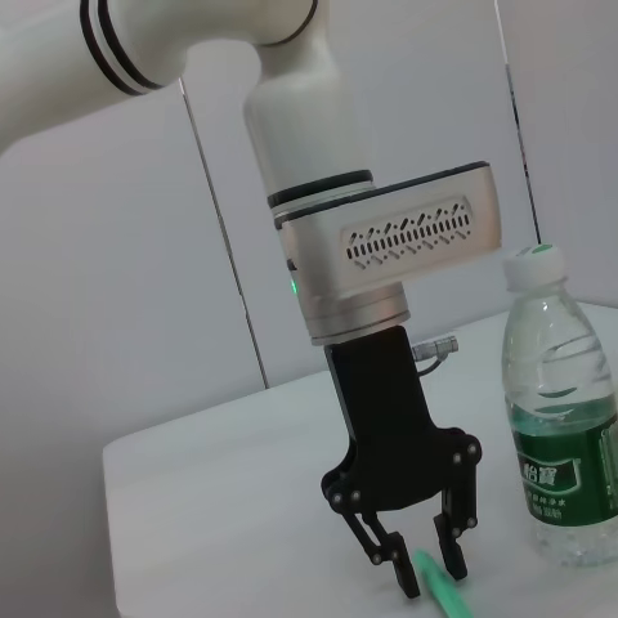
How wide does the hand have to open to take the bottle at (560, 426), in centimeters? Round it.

6 centimeters

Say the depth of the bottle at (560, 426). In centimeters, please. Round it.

42 centimeters

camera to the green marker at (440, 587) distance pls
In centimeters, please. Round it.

42 centimeters

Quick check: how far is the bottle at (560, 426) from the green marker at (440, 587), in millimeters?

109 millimeters

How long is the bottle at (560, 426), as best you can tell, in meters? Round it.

0.18 meters

